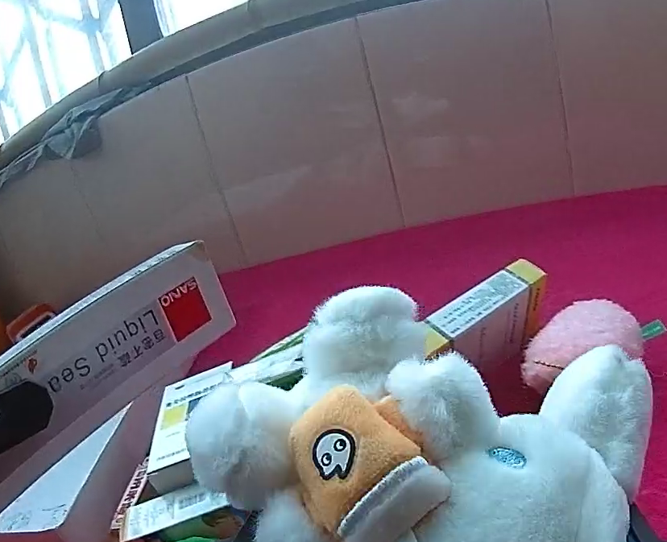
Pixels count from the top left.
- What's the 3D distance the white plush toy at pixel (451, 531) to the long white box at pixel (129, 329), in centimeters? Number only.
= 15.1
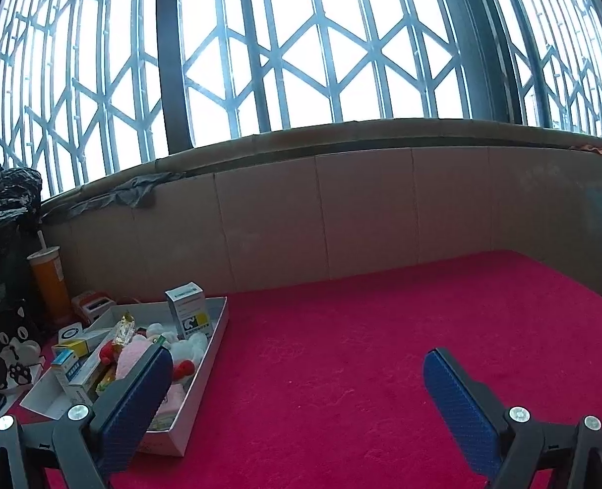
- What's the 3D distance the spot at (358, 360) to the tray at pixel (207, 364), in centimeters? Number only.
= 18.9
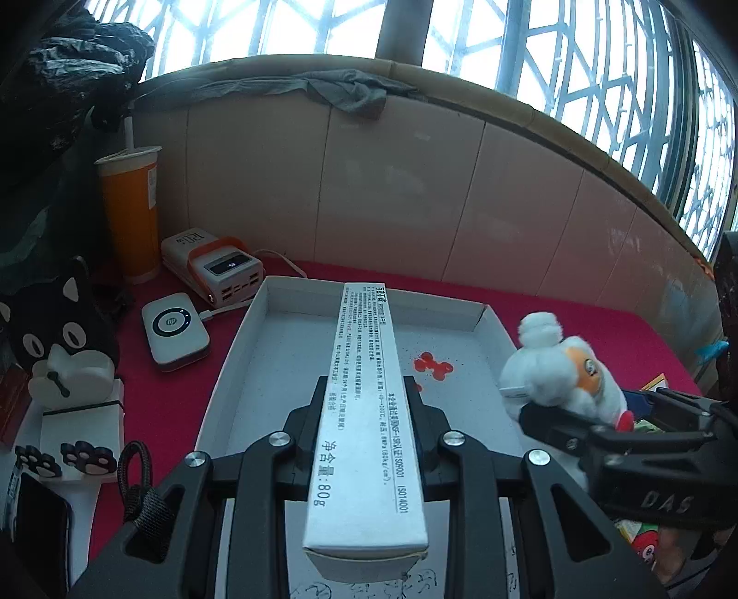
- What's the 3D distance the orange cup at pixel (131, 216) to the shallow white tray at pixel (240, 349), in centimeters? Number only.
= 22.2
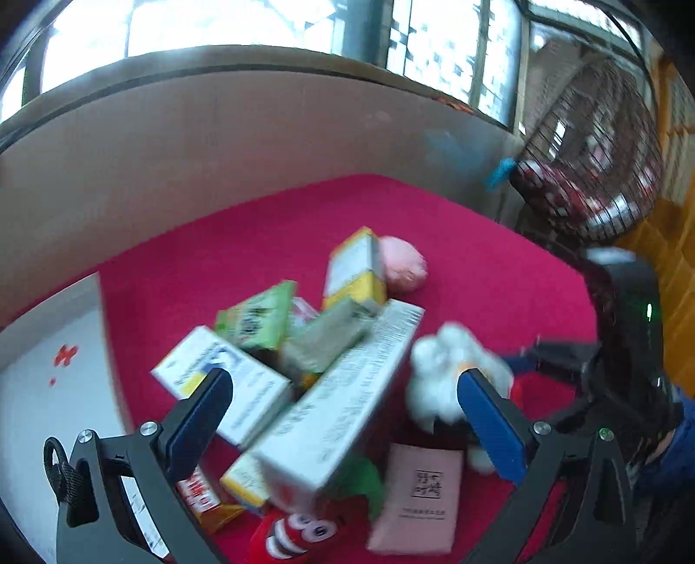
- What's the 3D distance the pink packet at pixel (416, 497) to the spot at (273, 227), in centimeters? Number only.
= 37.2
